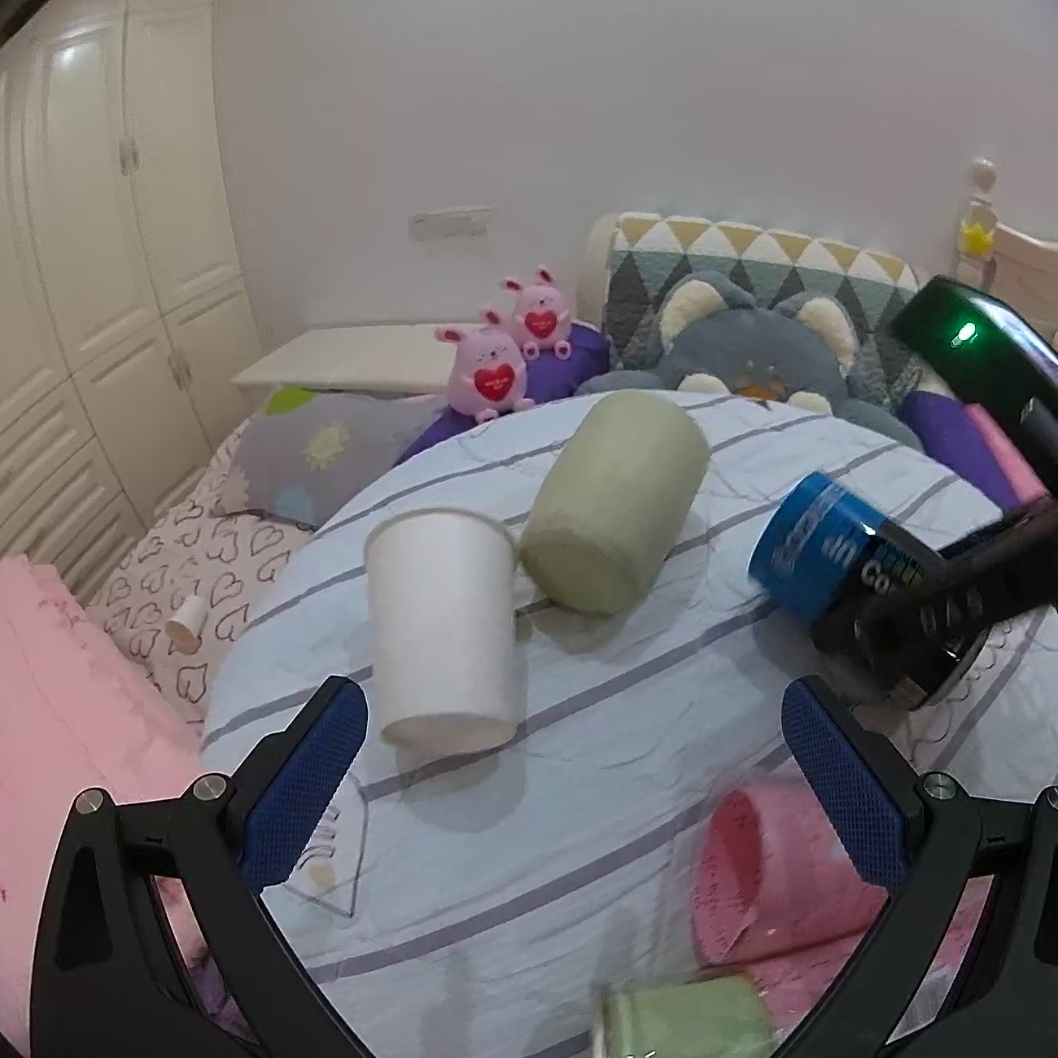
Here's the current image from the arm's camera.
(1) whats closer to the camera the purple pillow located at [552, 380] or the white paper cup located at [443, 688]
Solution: The white paper cup is nearer the lens.
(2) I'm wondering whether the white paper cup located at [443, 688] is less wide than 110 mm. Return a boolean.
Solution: true
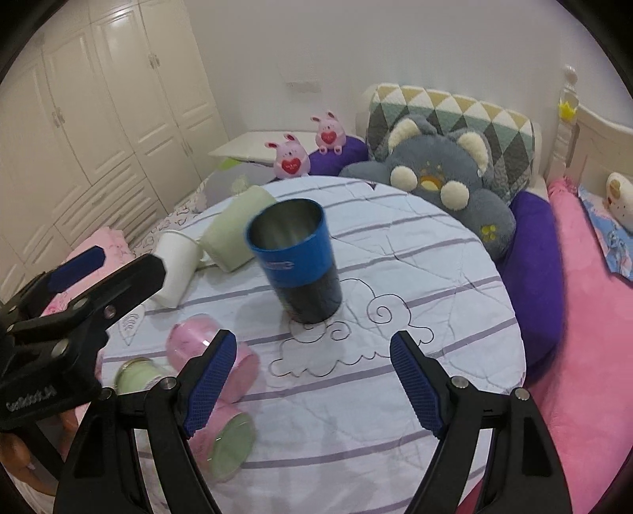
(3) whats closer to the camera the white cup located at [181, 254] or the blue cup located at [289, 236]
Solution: The blue cup is nearer the lens.
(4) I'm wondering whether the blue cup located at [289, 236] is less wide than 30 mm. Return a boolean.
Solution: false
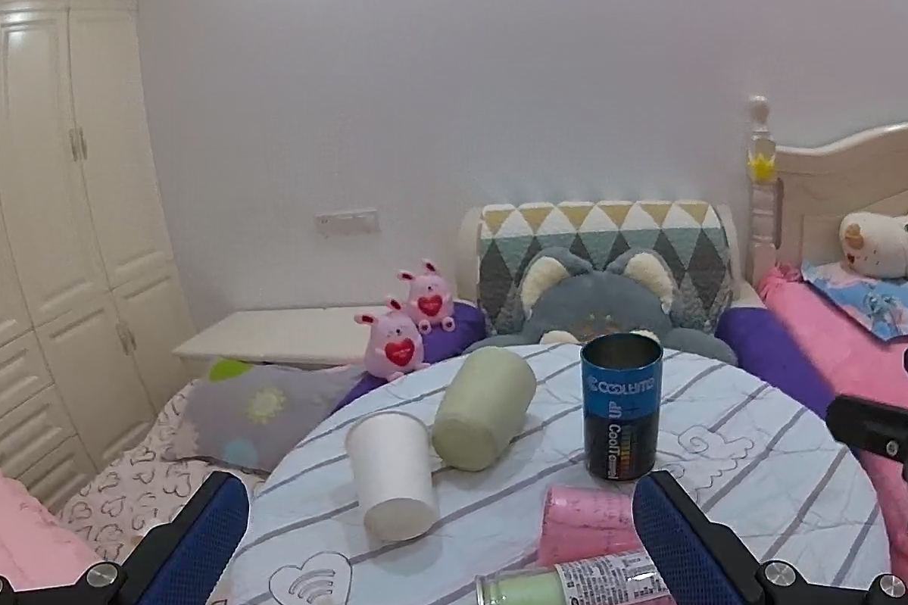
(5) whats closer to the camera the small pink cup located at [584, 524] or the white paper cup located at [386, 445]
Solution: The small pink cup is nearer the lens.
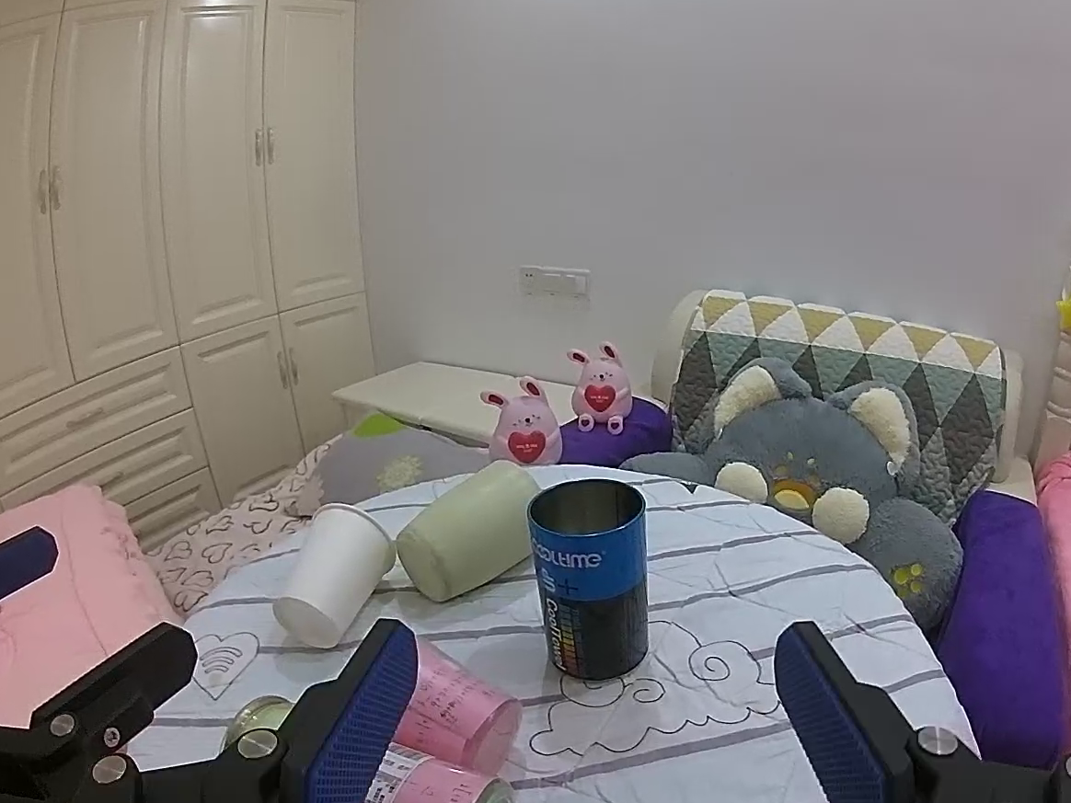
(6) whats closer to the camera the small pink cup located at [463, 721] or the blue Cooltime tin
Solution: The small pink cup is nearer the lens.
